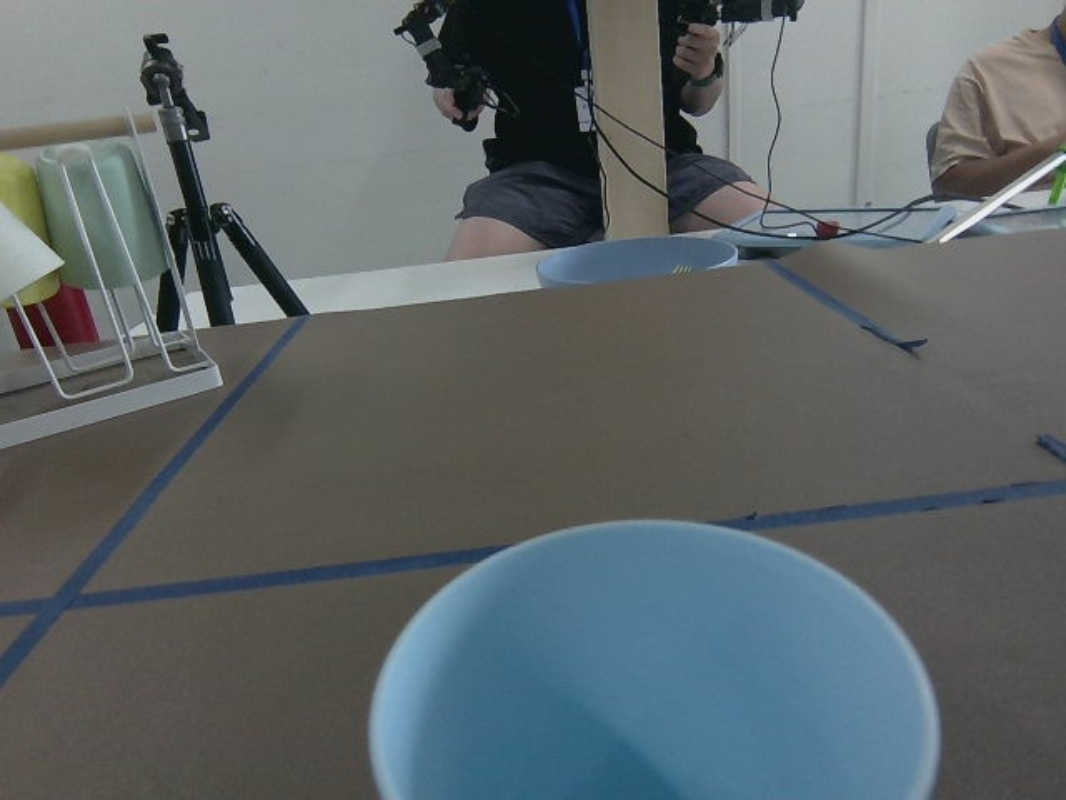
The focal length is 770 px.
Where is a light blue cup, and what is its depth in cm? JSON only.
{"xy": [650, 659], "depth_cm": 14.4}
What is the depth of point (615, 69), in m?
1.15
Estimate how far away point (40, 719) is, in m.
0.24
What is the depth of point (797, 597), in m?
0.13
